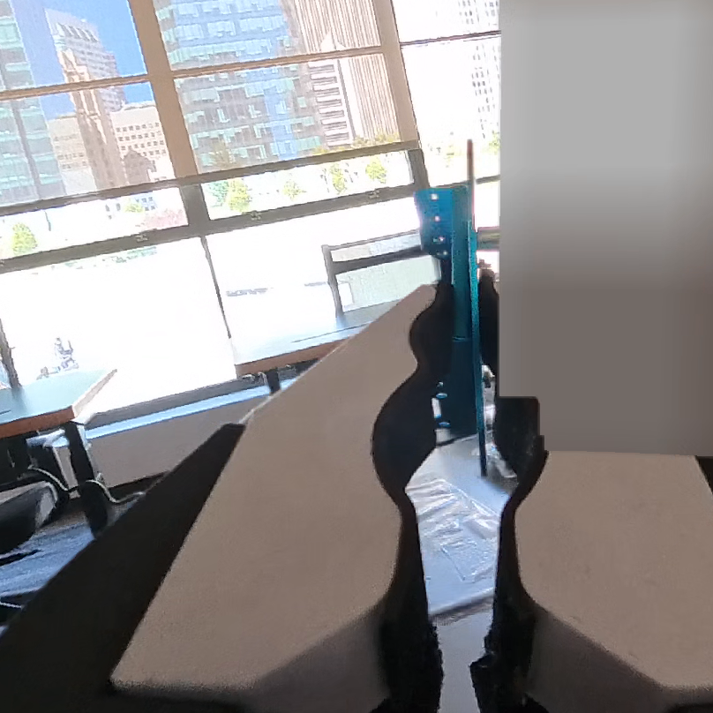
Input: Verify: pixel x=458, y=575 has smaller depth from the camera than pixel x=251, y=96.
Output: yes
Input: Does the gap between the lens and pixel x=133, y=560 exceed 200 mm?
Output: no
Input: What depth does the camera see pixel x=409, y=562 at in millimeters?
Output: 76 mm
